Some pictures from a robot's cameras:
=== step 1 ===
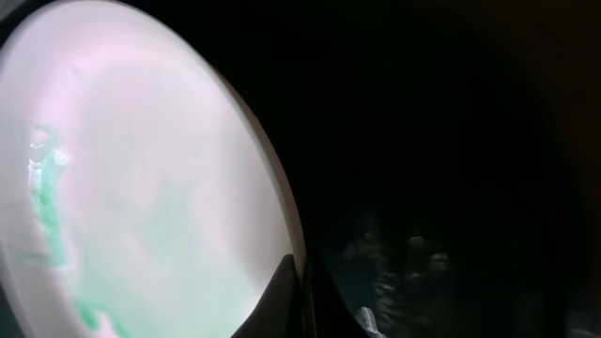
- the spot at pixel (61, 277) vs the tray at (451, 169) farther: the spot at pixel (61, 277)
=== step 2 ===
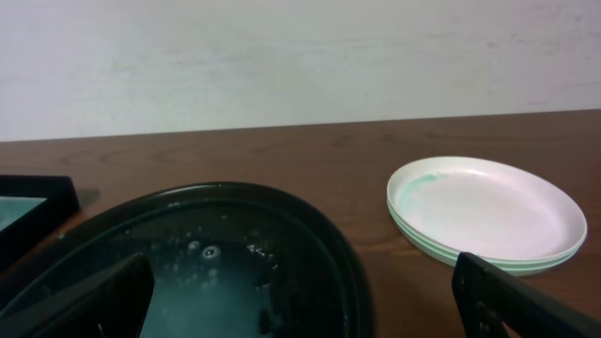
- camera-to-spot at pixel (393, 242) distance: 320 mm
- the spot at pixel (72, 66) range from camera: 589 mm
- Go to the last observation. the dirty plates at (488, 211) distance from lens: 340 mm
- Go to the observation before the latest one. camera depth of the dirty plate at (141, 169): 132 mm
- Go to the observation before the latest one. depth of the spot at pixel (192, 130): 125 mm
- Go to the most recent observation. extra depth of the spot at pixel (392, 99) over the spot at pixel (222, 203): 177 mm
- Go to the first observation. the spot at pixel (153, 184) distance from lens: 131 mm
